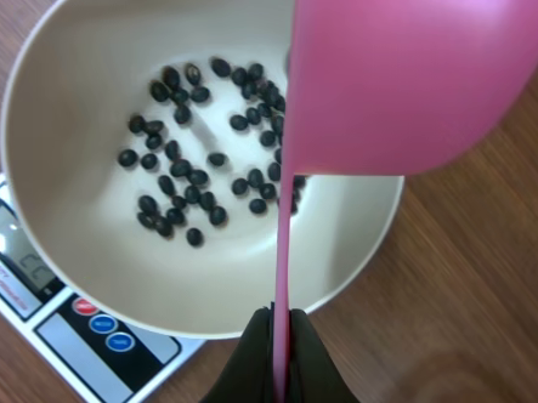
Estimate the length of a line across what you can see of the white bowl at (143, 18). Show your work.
True size ≈ 12.9 cm
Edge pixels: (2, 136), (271, 154)
Size in the image = √((271 − 2)² + (154 − 136)²) = 270 px
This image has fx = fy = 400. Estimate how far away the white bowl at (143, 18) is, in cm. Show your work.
Distance from the camera = focal length × true size ÷ size in the image = 400 × 12.9 ÷ 270 = 19.1 cm
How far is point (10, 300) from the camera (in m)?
0.22
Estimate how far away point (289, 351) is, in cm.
7.4
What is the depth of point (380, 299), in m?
0.28
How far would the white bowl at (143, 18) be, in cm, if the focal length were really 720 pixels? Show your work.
Distance from the camera = focal length × true size ÷ size in the image = 720 × 12.9 ÷ 270 = 34.4 cm
